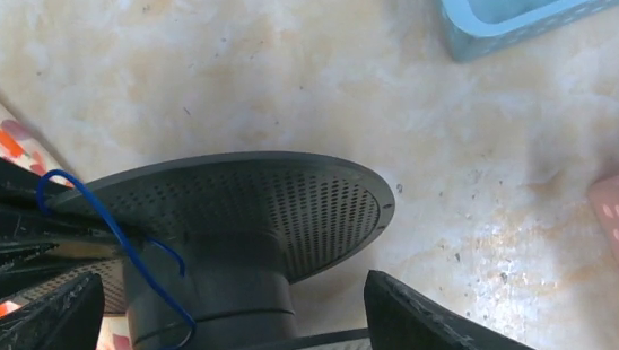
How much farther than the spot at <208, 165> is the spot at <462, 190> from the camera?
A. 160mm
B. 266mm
A.
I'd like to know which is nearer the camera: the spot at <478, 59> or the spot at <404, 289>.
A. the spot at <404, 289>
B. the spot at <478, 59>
A.
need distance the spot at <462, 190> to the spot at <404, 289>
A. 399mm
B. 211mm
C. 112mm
B.
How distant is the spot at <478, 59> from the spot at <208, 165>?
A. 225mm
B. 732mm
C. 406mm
A.
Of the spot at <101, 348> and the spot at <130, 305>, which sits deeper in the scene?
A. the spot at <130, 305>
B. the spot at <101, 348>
B.
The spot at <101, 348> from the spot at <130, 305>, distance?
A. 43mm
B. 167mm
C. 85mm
B.
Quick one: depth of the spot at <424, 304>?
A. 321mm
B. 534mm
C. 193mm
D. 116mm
D.
